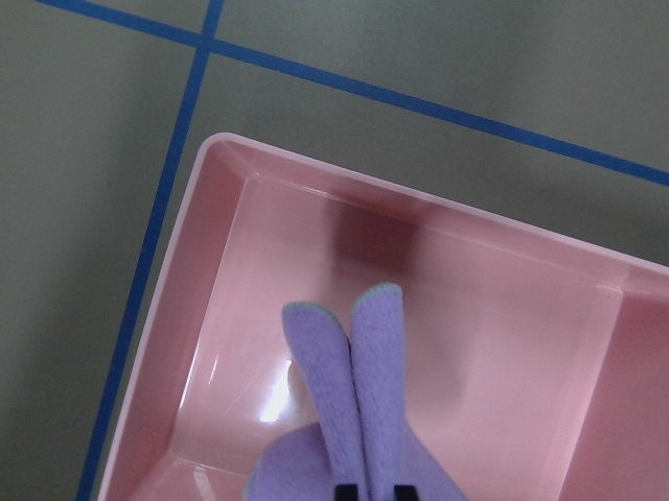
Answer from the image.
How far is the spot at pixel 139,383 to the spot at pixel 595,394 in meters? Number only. 0.326
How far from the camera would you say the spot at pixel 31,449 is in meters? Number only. 0.363
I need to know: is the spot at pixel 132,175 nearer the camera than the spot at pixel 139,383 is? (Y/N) N
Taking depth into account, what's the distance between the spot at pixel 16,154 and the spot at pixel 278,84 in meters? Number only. 0.198
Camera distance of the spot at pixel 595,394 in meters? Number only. 0.369
